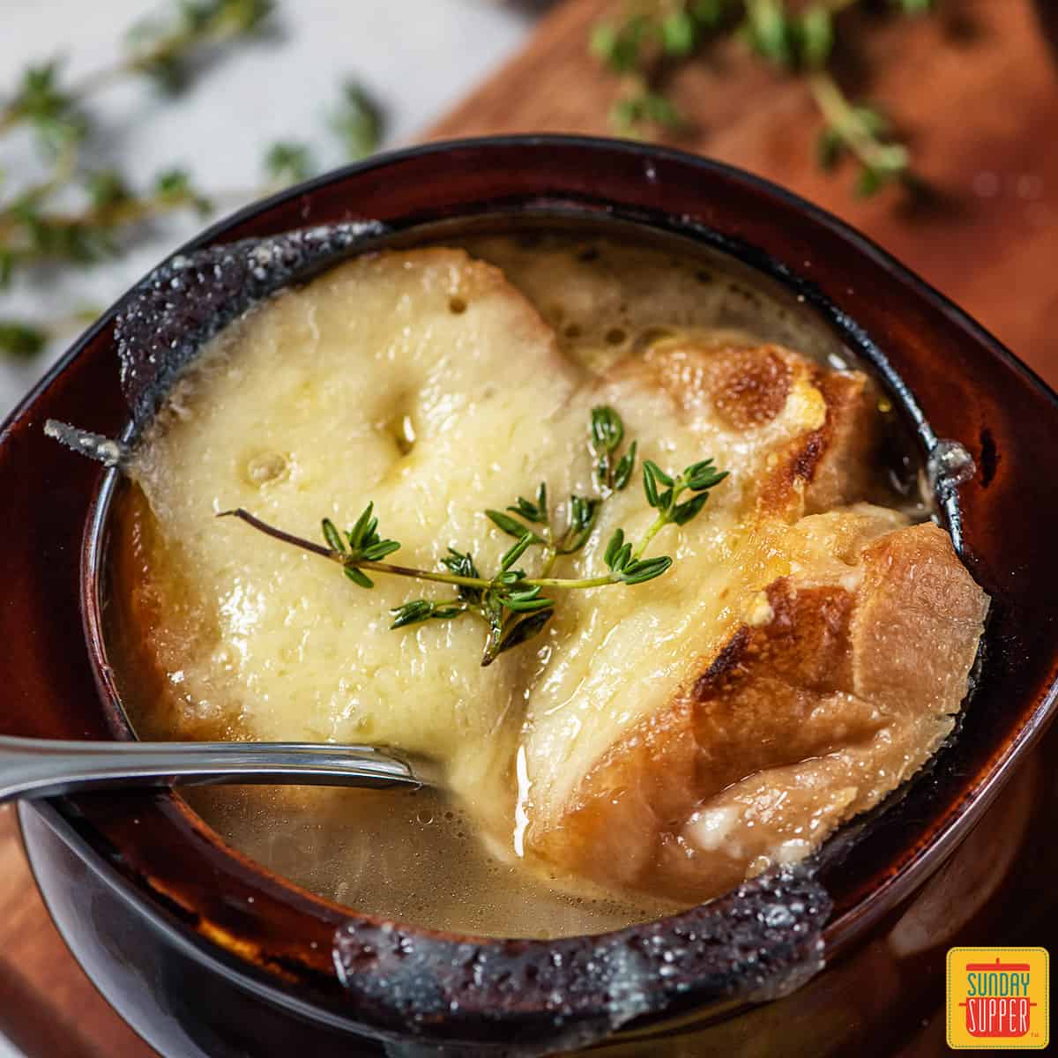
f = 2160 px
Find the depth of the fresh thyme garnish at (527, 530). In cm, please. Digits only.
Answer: 26.2
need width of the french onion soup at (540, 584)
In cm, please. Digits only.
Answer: 10.4
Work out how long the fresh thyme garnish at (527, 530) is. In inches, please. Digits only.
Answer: 2.4
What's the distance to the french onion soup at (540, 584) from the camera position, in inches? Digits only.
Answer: 10.0
